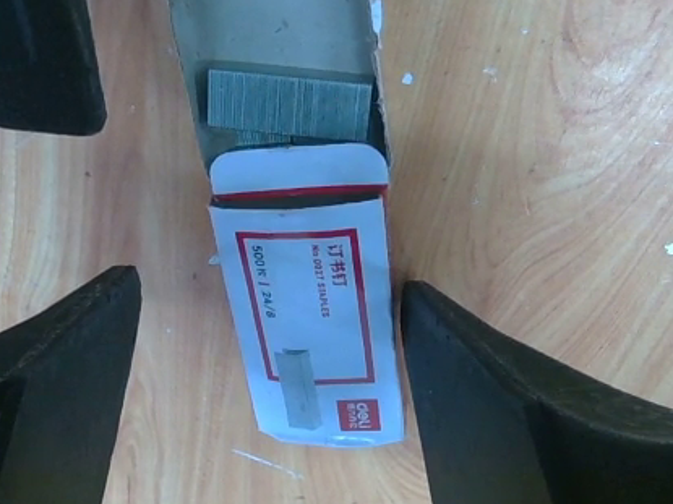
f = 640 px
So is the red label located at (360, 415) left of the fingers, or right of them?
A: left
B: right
B: right
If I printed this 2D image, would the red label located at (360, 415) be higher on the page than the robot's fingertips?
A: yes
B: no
B: no
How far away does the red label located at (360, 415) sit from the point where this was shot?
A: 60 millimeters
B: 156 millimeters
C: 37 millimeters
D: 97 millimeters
B: 156 millimeters
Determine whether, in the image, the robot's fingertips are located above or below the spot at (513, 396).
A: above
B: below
A: above
